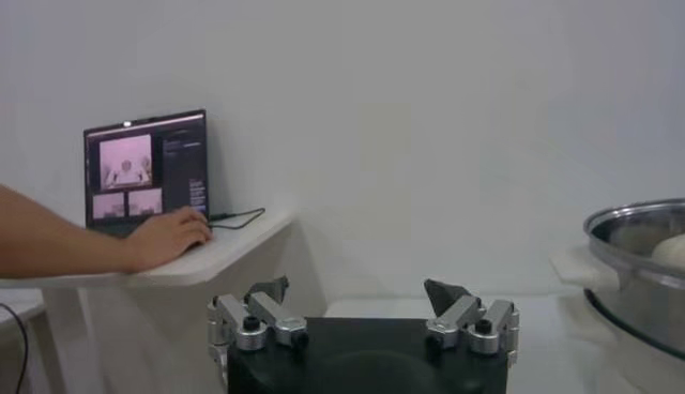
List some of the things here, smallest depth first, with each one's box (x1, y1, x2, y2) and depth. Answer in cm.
silver metal pot: [584, 199, 685, 360]; 29.1 cm
black laptop: [83, 110, 209, 237]; 83.5 cm

